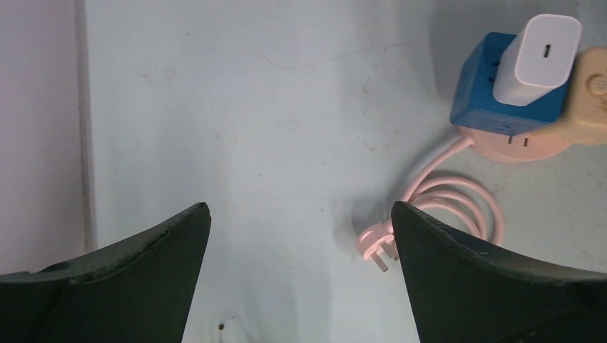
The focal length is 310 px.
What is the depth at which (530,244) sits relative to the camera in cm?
29.0

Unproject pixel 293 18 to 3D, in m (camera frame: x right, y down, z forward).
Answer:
(-0.014, -0.172, 0.343)

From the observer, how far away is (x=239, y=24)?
1.165 feet

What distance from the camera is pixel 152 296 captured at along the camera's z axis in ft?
0.305

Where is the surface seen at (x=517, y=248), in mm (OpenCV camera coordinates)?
(203, 73, 292)

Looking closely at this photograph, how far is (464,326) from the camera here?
8.3cm

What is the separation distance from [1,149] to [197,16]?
0.266 metres

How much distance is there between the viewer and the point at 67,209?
0.405 m

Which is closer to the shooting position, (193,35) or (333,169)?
(333,169)

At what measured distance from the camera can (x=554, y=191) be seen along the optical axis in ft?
0.946

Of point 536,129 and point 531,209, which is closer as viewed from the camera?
point 536,129

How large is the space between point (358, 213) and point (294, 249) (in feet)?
0.259

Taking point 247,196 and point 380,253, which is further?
point 247,196

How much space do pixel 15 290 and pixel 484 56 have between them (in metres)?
0.268

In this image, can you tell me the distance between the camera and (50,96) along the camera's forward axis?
39.5 cm

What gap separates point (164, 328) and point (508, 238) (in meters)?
0.310

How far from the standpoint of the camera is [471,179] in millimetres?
303

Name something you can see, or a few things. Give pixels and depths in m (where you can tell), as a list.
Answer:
- pink coiled cable (451, 207)
- blue socket cube (491, 102): 0.221 m
- white charger (538, 57): 0.178 m
